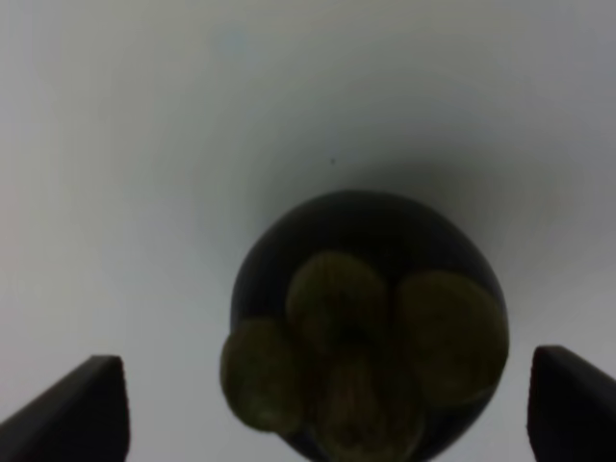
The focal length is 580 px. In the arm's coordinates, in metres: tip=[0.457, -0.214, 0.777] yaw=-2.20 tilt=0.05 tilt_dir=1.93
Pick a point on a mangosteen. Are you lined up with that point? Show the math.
Mangosteen: at (366, 327)
Going straight down, the gripper lands at: (329, 371)
Gap right in the picture ≈ 0.009 m
Gap up in the picture ≈ 0.006 m
Picture right, in the arm's axes = (cos(yaw), sin(yaw)) = (cos(-2.20), sin(-2.20)) = (-0.589, -0.808)
Picture up, in the arm's axes = (-sin(yaw), cos(yaw)) = (0.808, -0.589)
Move = gap right · picture right + gap up · picture up = 0.009 · (-0.589, -0.808) + 0.006 · (0.808, -0.589) = (0.000, -0.011) m
New position = tip + move = (0.457, -0.214) + (0.000, -0.011) = (0.457, -0.225) m
Distance to move = √(0.000² + (-0.011)²) = 0.011 m
Lined up (within 0.02 m)? 0.011 < 0.02, so yes
